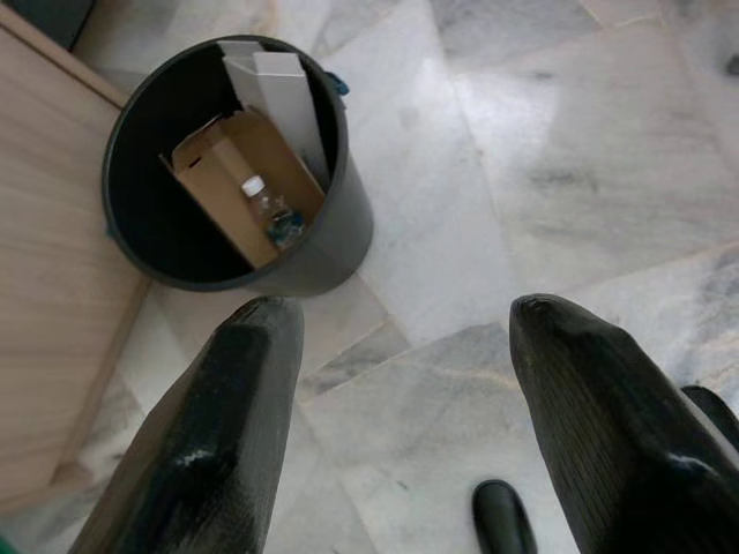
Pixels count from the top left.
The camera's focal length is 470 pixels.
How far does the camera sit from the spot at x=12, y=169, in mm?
Estimated at 495 millimetres.
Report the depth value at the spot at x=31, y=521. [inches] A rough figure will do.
32 inches or so.
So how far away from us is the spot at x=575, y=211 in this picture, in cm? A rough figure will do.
The spot at x=575, y=211 sits about 69 centimetres away.
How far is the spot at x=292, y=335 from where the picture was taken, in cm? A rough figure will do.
Estimated at 9 centimetres.
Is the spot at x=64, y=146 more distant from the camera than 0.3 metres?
Yes.
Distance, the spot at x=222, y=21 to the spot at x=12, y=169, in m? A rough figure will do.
Around 0.58 metres.
